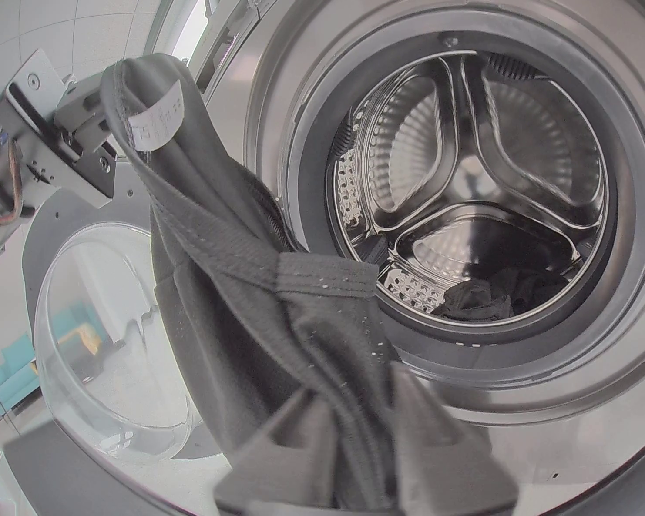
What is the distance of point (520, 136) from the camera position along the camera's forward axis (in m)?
0.250

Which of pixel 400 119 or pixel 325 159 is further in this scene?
pixel 400 119

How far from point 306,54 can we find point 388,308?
300mm

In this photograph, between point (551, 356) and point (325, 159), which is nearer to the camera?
point (551, 356)

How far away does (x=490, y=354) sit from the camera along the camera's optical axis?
0.182 m

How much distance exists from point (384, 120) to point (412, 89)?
8.6 centimetres

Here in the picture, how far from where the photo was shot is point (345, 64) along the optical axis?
133 mm

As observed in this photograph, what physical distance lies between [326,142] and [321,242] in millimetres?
116

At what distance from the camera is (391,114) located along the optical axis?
397 millimetres

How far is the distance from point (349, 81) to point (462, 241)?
0.383 meters

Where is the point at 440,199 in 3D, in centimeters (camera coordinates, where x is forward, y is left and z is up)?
(39.0, -22.7, 11.2)

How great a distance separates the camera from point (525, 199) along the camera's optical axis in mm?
283

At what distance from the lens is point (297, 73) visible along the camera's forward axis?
0.169m

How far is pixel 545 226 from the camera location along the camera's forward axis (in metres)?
0.279

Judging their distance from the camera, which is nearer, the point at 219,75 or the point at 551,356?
the point at 551,356

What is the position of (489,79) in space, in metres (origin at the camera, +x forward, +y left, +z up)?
(0.246, -0.271, 0.302)

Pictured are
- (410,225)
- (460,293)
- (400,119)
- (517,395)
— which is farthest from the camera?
(410,225)

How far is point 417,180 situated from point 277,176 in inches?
11.79

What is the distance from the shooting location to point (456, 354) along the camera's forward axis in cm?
21.2

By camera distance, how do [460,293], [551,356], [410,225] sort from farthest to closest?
[410,225]
[460,293]
[551,356]

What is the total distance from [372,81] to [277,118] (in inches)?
4.02

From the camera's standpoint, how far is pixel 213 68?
0.751 ft

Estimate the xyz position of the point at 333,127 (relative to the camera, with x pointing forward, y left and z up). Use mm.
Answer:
(204, -7, 129)
